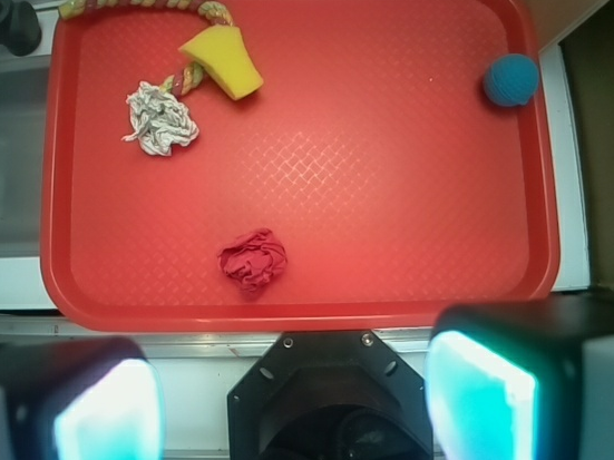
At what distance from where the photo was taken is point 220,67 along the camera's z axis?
268 mm

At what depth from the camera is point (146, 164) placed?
29.0cm

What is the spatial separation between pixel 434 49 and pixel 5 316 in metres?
0.430

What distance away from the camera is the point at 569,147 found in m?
0.325

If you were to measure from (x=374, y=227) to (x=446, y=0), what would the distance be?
0.217 metres

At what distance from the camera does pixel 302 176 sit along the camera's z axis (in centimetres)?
29.5

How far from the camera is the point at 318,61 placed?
304 millimetres

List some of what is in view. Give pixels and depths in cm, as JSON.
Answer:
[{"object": "red tray", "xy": [405, 236], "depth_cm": 29.6}, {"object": "yellow sponge", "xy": [225, 64], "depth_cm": 26.9}]

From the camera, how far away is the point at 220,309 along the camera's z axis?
0.281 metres

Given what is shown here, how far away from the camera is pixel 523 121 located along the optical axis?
0.307 m

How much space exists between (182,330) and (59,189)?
0.487 feet

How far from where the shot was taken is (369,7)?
0.312 metres

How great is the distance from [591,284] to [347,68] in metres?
0.288

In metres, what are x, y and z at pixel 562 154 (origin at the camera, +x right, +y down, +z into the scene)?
(0.231, -0.068, 0.323)

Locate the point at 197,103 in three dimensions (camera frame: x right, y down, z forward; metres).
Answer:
(-0.089, -0.104, 0.295)
